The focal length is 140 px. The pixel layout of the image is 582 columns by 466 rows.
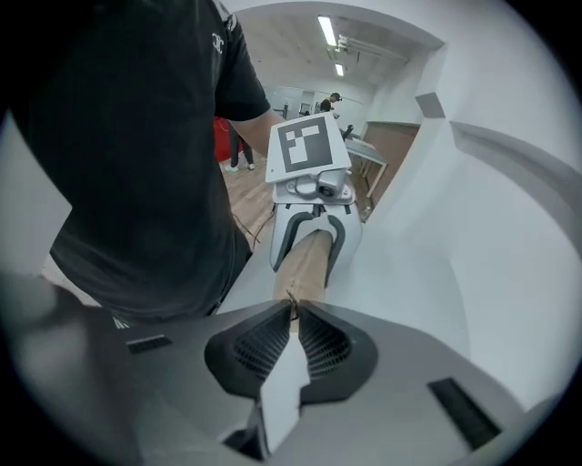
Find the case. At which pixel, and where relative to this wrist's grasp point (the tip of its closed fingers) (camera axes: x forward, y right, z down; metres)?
(309, 259), offset (0.055, 0.027, -0.021)

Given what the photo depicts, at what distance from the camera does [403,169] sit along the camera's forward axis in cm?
109.6

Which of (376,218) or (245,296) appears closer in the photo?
(245,296)

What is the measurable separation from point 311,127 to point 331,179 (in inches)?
2.32

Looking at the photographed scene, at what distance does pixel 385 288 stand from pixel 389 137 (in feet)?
9.930

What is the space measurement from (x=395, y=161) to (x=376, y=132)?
232.1 centimetres

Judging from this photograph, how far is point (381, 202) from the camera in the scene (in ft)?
4.812

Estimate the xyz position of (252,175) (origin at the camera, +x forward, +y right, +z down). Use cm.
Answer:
(238.9, -76.0, -107.6)

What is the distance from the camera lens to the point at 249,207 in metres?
1.795

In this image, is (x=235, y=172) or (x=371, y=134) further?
(x=371, y=134)

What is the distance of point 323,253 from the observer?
0.180m

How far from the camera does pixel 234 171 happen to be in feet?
7.959

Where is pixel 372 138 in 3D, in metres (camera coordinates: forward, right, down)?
(3.241, 2.324, -2.770)

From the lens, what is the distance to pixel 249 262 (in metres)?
0.389

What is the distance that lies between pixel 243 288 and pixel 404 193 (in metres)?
1.405

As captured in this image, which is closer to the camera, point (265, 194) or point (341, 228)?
point (341, 228)

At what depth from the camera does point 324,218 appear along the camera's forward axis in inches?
23.44

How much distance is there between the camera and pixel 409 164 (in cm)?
98.3
